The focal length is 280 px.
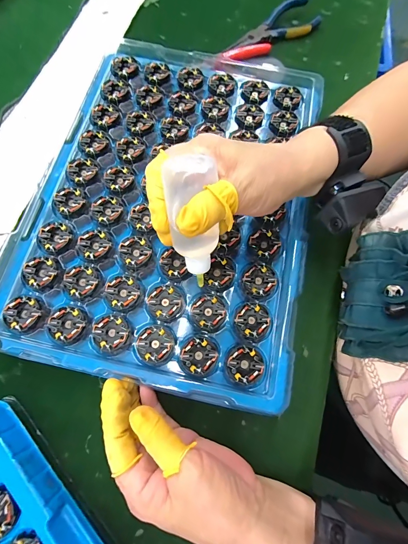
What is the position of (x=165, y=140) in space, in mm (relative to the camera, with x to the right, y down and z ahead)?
(-43, -145, 306)

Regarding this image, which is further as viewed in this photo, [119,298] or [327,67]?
[327,67]

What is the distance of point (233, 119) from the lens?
318 mm

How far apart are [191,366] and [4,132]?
359 millimetres

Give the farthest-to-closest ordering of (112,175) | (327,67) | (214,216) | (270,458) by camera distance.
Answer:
(327,67) > (112,175) > (270,458) > (214,216)

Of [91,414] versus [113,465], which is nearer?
[113,465]

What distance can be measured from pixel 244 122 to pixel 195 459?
32.4cm

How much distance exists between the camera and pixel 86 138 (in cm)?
29.9

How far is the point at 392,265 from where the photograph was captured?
217mm

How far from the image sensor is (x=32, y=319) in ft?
0.79

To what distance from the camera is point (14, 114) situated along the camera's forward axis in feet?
1.14

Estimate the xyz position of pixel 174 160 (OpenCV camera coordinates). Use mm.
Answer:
(-20, -73, 183)

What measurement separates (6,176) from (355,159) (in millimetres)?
370

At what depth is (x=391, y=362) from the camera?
20.3 cm

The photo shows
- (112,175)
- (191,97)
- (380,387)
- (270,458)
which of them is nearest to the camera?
(380,387)

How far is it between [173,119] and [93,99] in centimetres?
10.3

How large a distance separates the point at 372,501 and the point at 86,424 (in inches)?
13.52

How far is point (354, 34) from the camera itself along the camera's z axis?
41.5cm

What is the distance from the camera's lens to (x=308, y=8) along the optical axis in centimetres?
42.3

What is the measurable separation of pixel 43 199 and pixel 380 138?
1.041 feet

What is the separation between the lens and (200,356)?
0.24 m

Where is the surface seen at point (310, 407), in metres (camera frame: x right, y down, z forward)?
(0.098, 0.124, 0.260)

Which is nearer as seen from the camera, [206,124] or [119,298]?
[119,298]
